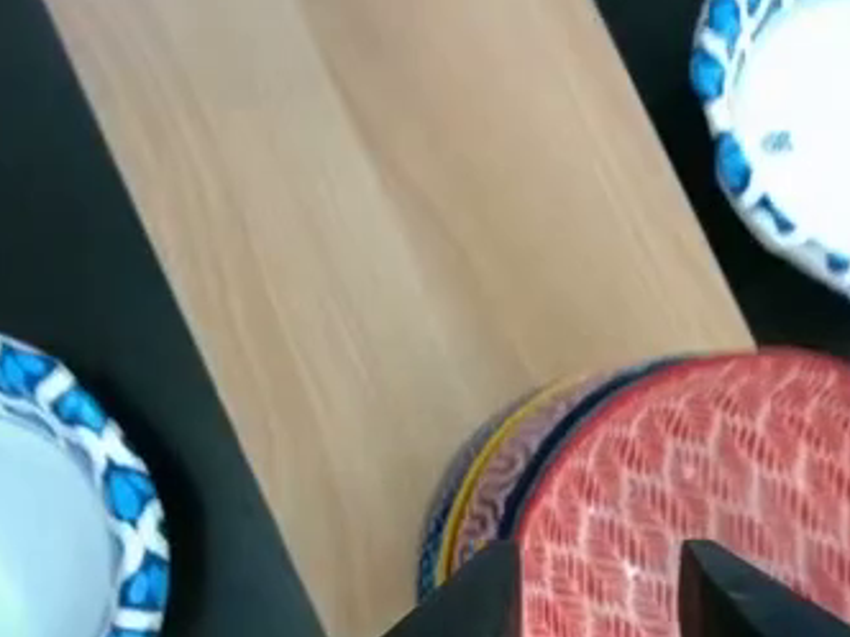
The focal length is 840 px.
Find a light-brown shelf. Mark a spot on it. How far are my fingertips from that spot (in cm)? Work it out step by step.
Where the fingertips would meet: pixel (624, 586), depth: about 10.9 cm
Light-brown shelf: pixel (392, 295), depth: about 31.8 cm
Forward = object depth - fingertip depth = 31.8 - 10.9 = 20.9 cm
Right of the fingertips: about -6.8 cm
Down from the fingertips: about -7.5 cm
Distance = sqrt(forward^2 + right^2 + down^2) = sqrt(20.9^2 + (-6.8)^2 + (-7.5)^2) = 23.2 cm
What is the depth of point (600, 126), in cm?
33.4
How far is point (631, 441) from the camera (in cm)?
16.6
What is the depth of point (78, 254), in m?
0.35
